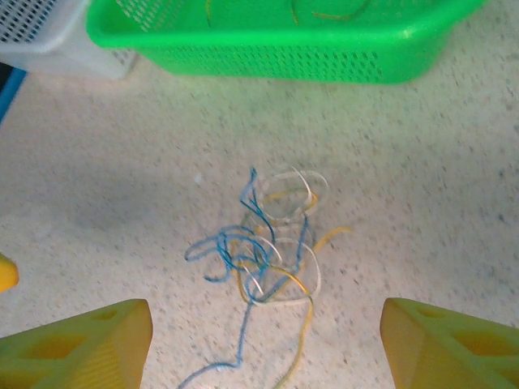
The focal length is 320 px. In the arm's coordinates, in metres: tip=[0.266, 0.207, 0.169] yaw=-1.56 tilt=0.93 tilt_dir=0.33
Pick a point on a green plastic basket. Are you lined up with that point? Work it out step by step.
Green plastic basket: pixel (350, 40)
Going straight down, the gripper lands at: (351, 326)
Offset right in the image ≈ 0.035 m
Offset up in the image ≈ 0.157 m
Image right, in the arm's axes = (cos(yaw), sin(yaw)) = (cos(-1.56), sin(-1.56)) = (0.011, -1.000)
Image up, in the arm's axes = (-sin(yaw), cos(yaw)) = (1.000, 0.011)
Move = offset right × image right + offset up × image up = 0.035 × (0.011, -1.000) + 0.157 × (1.000, 0.011) = (0.157, -0.033) m
New position = tip + move = (0.266, 0.207) + (0.157, -0.033) = (0.423, 0.174) m
Distance to move = √(0.157² + (-0.033)²) = 0.160 m
Lined up (within 0.02 m)? 0.160 ≥ 0.02, so no
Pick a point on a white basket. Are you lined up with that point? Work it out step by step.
White basket: pixel (29, 44)
Going straight down, the gripper lands at: (351, 326)
Offset right in the image ≈ -0.296 m
Offset up in the image ≈ 0.292 m
Image right, in the arm's axes = (cos(yaw), sin(yaw)) = (cos(-1.56), sin(-1.56)) = (0.011, -1.000)
Image up, in the arm's axes = (-sin(yaw), cos(yaw)) = (1.000, 0.011)
Move = offset right × image right + offset up × image up = -0.296 × (0.011, -1.000) + 0.292 × (1.000, 0.011) = (0.289, 0.299) m
New position = tip + move = (0.266, 0.207) + (0.289, 0.299) = (0.555, 0.506) m
Distance to move = √(0.289² + 0.299²) = 0.416 m
Lined up (within 0.02 m)? 0.416 ≥ 0.02, so no
